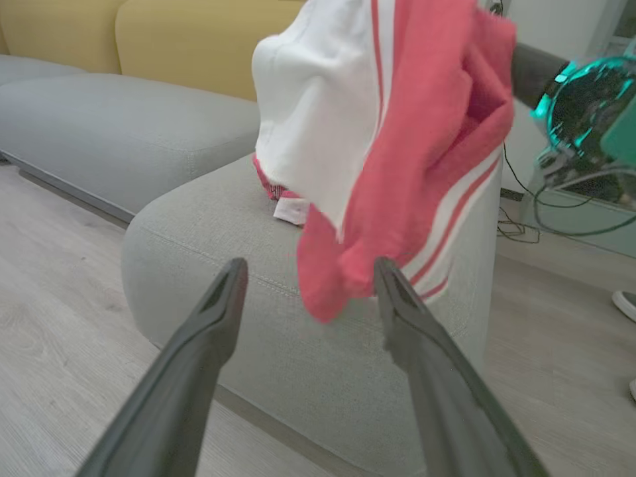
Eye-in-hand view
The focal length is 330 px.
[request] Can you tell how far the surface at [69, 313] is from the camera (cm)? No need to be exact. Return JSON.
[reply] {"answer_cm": 74}
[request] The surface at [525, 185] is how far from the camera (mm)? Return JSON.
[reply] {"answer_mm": 1388}
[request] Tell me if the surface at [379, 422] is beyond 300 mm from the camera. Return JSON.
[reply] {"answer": true}
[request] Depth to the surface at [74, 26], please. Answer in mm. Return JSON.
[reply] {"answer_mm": 1545}
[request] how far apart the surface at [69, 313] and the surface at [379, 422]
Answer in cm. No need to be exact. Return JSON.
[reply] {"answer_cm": 74}
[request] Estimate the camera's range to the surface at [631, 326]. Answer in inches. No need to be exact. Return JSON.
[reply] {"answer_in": 34}
